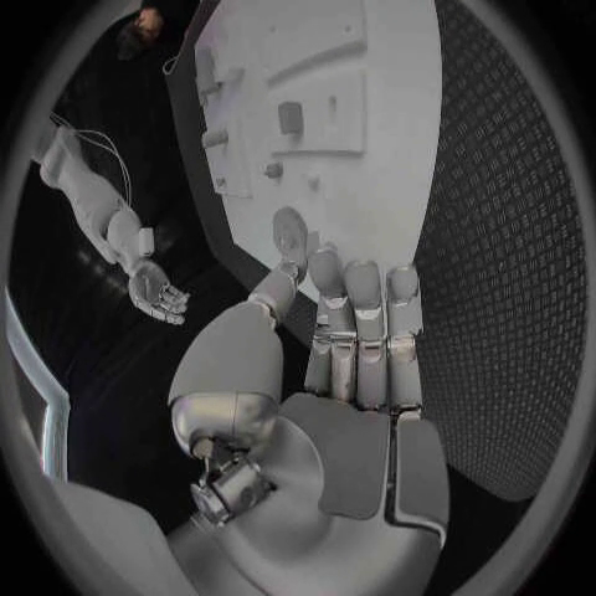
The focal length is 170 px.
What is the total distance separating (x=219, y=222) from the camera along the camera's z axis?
43.5 centimetres

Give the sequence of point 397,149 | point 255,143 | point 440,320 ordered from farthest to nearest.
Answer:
point 255,143
point 440,320
point 397,149

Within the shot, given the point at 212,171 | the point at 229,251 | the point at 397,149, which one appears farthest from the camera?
the point at 229,251

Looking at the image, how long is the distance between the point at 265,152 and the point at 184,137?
0.443 m

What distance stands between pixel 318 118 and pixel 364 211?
0.075m

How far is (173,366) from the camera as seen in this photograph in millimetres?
679

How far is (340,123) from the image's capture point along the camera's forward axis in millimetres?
100

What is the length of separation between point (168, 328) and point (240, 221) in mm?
919

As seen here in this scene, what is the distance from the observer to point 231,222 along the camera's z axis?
0.352m

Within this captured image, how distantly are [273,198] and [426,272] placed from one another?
0.624 feet

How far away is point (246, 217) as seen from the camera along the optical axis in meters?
0.289

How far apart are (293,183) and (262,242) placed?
0.134 metres

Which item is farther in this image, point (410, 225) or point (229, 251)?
point (229, 251)

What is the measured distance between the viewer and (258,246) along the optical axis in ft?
1.009

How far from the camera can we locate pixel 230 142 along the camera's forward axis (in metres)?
0.196

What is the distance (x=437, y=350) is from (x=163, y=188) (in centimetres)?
101.7

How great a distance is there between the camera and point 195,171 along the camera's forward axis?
1.331ft

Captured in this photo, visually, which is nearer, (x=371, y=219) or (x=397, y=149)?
(x=397, y=149)

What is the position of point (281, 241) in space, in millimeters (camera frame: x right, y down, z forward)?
(-25, -58, 210)

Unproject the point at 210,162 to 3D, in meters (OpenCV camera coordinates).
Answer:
(-0.179, -0.217, 0.266)

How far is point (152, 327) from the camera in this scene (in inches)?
34.92

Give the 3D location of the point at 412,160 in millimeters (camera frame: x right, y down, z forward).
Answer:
(77, -75, 86)
